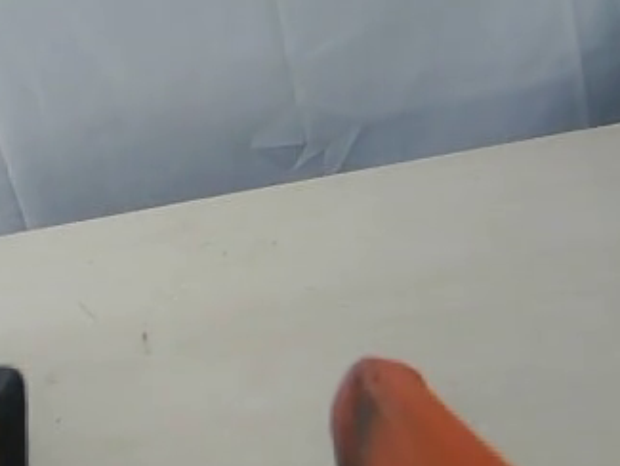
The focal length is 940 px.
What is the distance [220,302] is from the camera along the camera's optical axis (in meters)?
0.600

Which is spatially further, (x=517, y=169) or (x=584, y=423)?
(x=517, y=169)

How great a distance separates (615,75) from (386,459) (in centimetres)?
74.4

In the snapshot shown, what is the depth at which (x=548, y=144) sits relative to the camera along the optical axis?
0.731m

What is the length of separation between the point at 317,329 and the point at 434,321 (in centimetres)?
6.6

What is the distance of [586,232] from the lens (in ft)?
1.988

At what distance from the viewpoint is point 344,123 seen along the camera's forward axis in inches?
31.73

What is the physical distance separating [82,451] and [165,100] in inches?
14.99

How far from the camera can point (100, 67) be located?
774 mm

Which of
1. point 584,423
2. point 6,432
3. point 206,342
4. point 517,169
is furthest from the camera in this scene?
point 517,169

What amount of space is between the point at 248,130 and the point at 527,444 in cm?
43.2

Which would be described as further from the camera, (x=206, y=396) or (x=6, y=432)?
(x=206, y=396)

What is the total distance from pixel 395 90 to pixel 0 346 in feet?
1.268

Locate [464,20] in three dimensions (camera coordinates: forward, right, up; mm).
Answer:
(762, 122, 170)

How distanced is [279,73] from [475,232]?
0.240m

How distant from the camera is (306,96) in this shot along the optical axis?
0.792 meters

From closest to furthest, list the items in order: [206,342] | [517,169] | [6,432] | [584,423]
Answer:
[6,432], [584,423], [206,342], [517,169]

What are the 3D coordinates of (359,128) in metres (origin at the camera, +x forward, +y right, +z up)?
(0.810, 0.042, 0.089)

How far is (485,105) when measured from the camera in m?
0.801

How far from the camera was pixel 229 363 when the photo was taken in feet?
1.767

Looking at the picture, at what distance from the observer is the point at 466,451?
9.7cm

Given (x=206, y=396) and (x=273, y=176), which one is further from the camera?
(x=273, y=176)

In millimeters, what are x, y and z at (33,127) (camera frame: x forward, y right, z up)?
(801, -242, 93)
